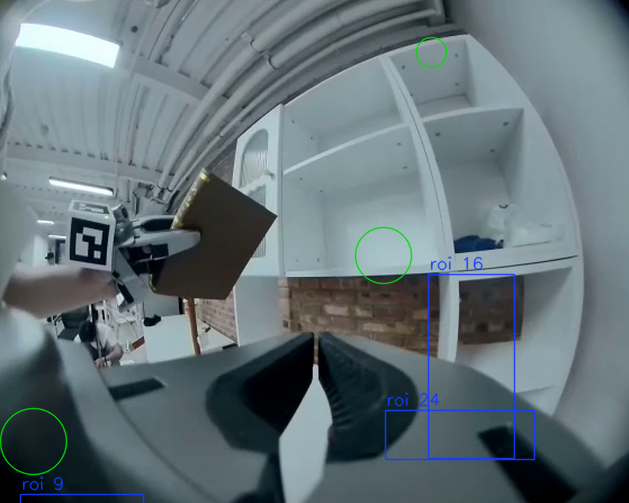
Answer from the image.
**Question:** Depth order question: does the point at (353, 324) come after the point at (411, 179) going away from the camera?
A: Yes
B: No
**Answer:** A: Yes

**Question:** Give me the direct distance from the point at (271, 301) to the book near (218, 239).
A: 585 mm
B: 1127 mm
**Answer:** A: 585 mm

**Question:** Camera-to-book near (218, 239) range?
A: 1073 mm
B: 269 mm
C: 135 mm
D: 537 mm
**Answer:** B: 269 mm

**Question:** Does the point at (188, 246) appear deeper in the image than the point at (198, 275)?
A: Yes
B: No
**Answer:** B: No

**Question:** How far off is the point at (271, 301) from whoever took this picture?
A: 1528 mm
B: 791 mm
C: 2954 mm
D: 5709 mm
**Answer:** B: 791 mm

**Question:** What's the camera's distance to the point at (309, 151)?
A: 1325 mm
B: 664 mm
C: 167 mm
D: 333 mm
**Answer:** B: 664 mm

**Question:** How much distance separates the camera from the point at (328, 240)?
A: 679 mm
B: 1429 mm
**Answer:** A: 679 mm

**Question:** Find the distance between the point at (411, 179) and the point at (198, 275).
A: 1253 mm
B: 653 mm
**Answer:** B: 653 mm

